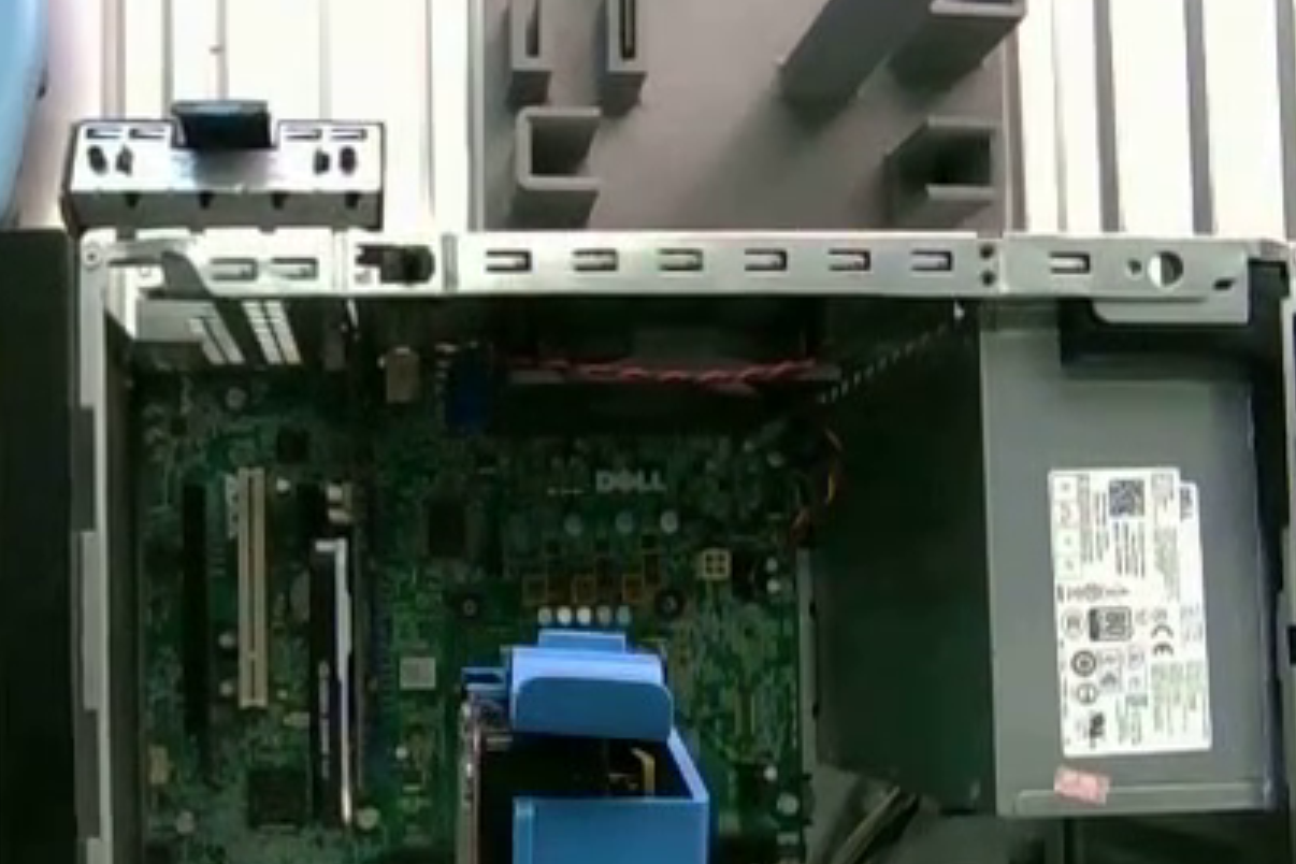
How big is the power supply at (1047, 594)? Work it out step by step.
Real size: about 13.7 cm
Opposite edges: (1044, 307), (1050, 813)
Size in the image = sqrt((1050 - 1044)^2 + (813 - 307)^2) = 506 px
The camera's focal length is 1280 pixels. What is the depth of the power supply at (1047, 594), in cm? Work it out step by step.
Distance from the camera = focal length * real size / size in the image = 1280 * 13.7 / 506 = 34.7 cm
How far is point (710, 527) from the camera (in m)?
0.480
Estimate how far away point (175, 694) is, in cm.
46.1
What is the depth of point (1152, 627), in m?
0.344
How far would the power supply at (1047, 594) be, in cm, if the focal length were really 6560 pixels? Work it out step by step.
Distance from the camera = focal length * real size / size in the image = 6560 * 13.7 / 506 = 177.6 cm
